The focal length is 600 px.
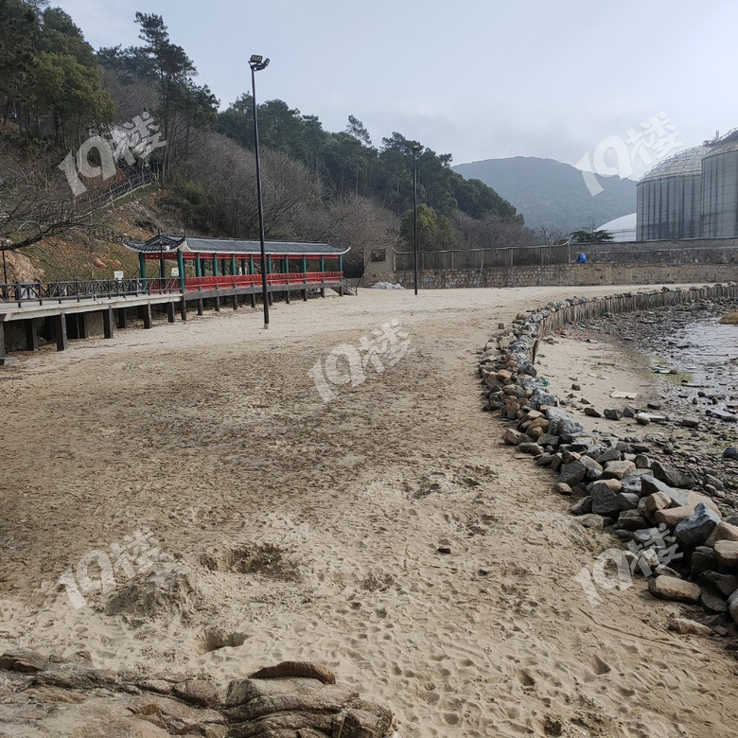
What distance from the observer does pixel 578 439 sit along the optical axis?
20.9 ft

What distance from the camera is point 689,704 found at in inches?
110

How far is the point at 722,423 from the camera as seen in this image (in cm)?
910

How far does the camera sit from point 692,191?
56312mm

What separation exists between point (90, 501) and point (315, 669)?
335 cm

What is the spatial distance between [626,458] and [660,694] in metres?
3.45

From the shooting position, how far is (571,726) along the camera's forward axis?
2.66 m

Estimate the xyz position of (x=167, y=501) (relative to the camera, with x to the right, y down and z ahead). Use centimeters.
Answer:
(-175, 115, 525)

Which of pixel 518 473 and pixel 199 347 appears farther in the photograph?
pixel 199 347

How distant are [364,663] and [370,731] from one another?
0.66m

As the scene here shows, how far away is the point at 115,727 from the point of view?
2037 millimetres

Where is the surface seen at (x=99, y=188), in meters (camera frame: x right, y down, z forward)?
(-15.29, -10.23, 34.31)

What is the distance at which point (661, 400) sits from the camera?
424 inches

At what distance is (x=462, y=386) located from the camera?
387 inches

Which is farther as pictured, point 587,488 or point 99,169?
point 99,169

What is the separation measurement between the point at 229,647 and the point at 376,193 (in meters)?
68.3

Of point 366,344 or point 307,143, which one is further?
point 307,143

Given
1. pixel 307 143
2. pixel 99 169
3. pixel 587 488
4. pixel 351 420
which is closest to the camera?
pixel 587 488

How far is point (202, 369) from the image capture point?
460 inches

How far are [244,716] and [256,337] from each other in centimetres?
1474

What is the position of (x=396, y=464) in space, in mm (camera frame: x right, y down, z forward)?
(285, 969, 6160)

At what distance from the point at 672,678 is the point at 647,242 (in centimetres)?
4447

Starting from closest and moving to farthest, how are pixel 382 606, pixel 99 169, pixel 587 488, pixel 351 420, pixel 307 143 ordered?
pixel 382 606
pixel 587 488
pixel 351 420
pixel 99 169
pixel 307 143
